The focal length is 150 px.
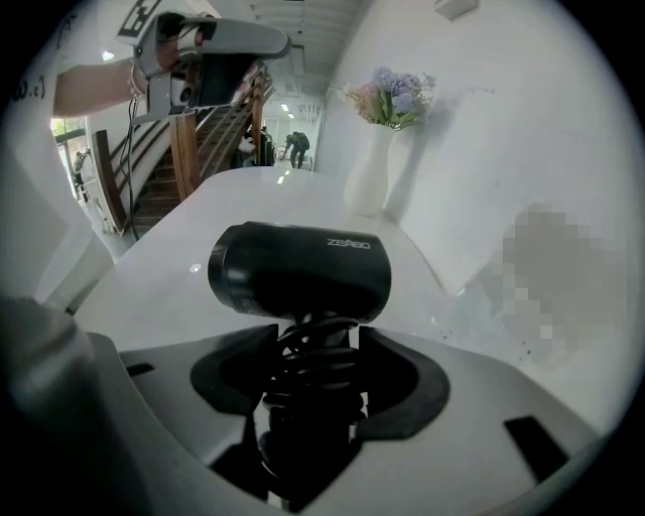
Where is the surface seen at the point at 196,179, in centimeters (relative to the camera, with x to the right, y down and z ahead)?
(-107.8, -64.5, 99.3)

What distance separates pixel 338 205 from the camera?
0.419 metres

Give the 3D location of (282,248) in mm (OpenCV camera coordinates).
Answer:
(-27, -5, 100)

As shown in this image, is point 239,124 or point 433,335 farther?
point 239,124

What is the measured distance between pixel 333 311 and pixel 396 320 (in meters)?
0.112

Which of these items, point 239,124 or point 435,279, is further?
point 239,124

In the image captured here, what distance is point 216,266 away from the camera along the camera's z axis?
9.8 cm

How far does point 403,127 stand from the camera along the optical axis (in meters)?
0.247

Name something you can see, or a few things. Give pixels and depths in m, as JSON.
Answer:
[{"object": "black hair dryer", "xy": [299, 271], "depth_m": 0.098}]

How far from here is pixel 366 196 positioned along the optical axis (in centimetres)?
34.4

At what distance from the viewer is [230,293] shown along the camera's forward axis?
99mm

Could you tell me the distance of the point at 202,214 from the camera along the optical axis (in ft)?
0.915

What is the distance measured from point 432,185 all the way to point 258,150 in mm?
3109

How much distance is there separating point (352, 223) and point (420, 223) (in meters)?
0.152

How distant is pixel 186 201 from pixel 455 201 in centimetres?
60.5

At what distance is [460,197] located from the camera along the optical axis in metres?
0.193

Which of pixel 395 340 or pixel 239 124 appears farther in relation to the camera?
pixel 239 124

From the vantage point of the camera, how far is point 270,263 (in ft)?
0.320
